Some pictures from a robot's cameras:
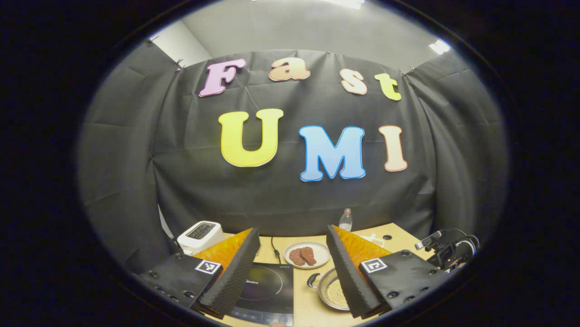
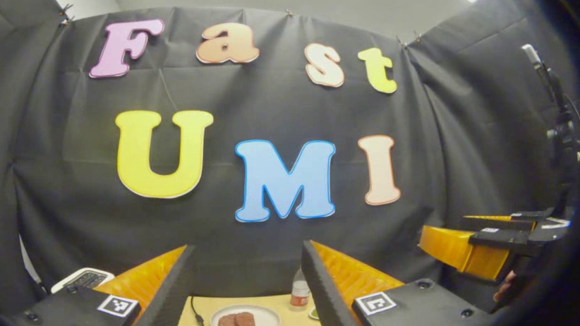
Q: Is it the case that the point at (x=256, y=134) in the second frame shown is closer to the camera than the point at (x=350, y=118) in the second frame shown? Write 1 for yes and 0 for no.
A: 1
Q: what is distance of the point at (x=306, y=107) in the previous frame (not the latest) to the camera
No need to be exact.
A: ~72 cm
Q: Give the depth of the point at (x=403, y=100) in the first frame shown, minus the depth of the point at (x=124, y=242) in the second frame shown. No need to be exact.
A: 13 cm
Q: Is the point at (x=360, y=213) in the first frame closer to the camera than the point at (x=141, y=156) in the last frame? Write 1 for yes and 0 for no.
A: 0
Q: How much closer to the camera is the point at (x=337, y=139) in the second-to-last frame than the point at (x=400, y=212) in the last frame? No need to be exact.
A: 15 cm
